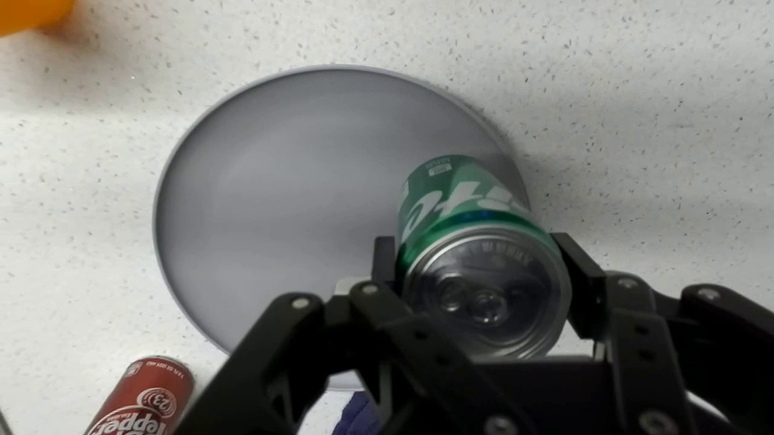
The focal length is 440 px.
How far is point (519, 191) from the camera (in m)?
0.303
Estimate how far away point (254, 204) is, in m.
0.309
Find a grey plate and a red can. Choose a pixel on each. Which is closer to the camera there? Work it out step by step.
Grey plate: pixel (291, 164), depth: about 29.6 cm
Red can: pixel (146, 402), depth: about 33.0 cm
Comparison: 29.6 < 33.0
Closer to the camera: grey plate
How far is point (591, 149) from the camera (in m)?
0.302
